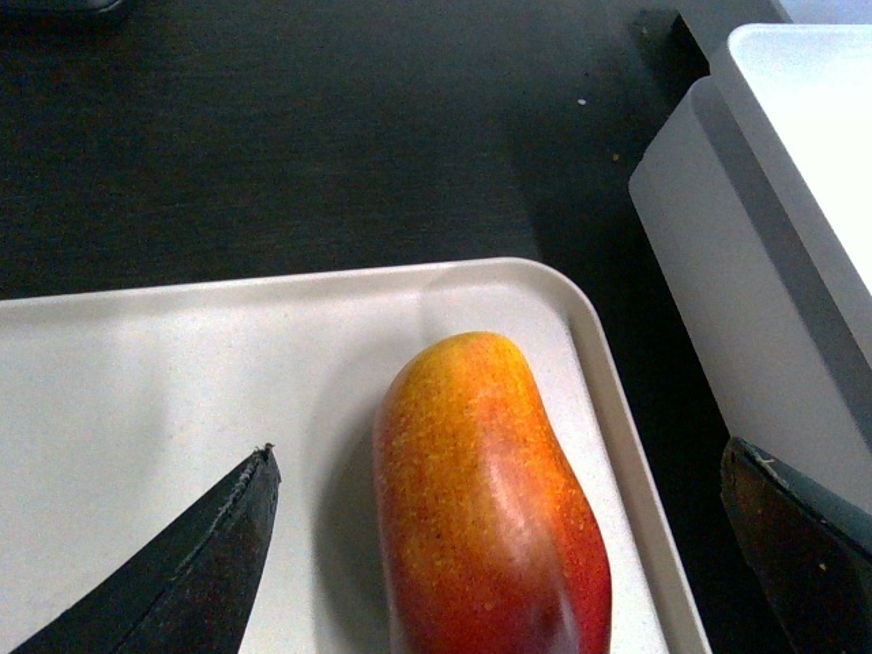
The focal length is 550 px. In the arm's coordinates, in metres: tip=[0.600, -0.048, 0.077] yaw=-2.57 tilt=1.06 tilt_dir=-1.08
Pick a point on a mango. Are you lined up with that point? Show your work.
Mango: at (484, 497)
Going straight down, the gripper lands at: (471, 502)
Gap right in the picture ≈ 0.003 m
Gap up in the picture ≈ 0.001 m
Picture right, in the arm's axes = (cos(yaw), sin(yaw)) = (cos(-2.57), sin(-2.57)) = (-0.841, -0.541)
Picture up, in the arm's axes = (-sin(yaw), cos(yaw)) = (0.541, -0.841)
Move = gap right · picture right + gap up · picture up = 0.003 · (-0.841, -0.541) + 0.001 · (0.541, -0.841) = (-0.002, -0.002) m
New position = tip + move = (0.600, -0.048) + (-0.002, -0.002) = (0.598, -0.050) m
Length of the move = √((-0.002)² + (-0.002)²) = 0.003 m
Lined up (within 0.02 m)? 0.003 < 0.02, so yes
